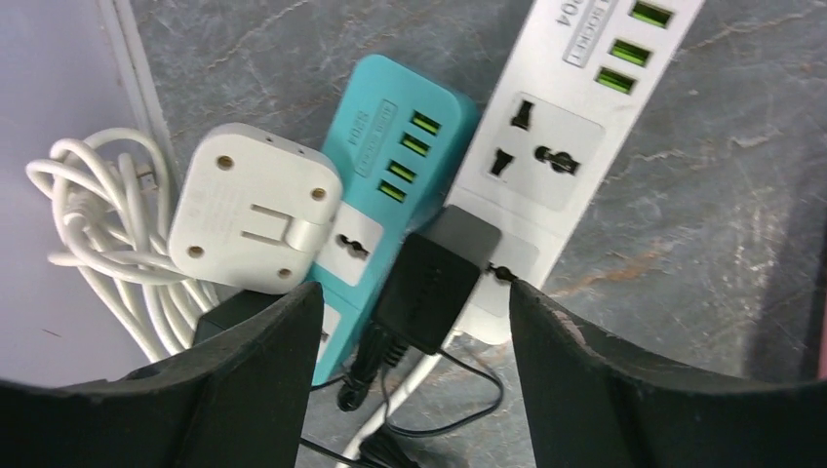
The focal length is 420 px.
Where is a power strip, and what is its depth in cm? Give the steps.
Pixel: (595, 48)
Opposite edges: (486, 111), (602, 177)
Apparent span = √((602 - 486)² + (177 - 111)²) = 133 px
Real span ≈ 4.8 cm
Depth = focal length · real span / apparent span = 420 · 4.8 / 133 = 15.2 cm
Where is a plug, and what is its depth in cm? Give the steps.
Pixel: (262, 184)
Opposite edges: (233, 286), (279, 136)
Apparent span = √((279 - 233)² + (286 - 136)²) = 157 px
Real span ≈ 6.6 cm
Depth = focal length · real span / apparent span = 420 · 6.6 / 157 = 17.7 cm
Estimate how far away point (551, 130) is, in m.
0.152
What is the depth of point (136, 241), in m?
0.232
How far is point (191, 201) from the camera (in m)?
0.157
